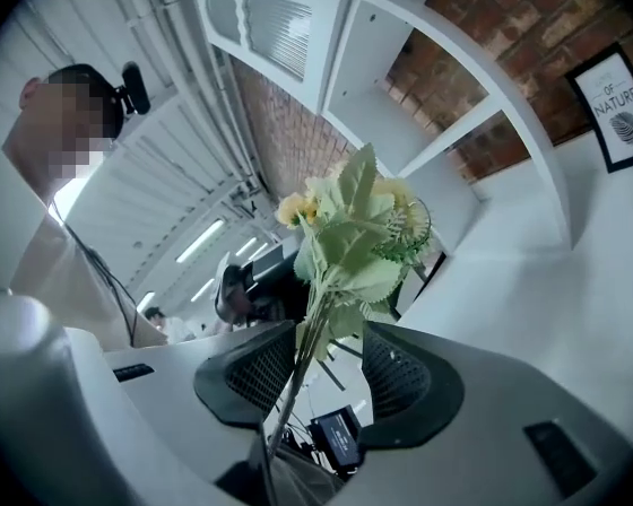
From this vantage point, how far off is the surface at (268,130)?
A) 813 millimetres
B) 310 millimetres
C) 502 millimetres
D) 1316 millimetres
D
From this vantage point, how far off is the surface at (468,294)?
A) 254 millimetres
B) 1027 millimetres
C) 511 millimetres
A
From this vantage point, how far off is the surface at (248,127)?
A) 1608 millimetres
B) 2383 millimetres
A
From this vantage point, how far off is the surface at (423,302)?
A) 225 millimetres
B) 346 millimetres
B
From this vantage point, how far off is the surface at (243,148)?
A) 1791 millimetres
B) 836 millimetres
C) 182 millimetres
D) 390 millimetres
A
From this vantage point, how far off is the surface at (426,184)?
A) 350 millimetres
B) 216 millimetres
A
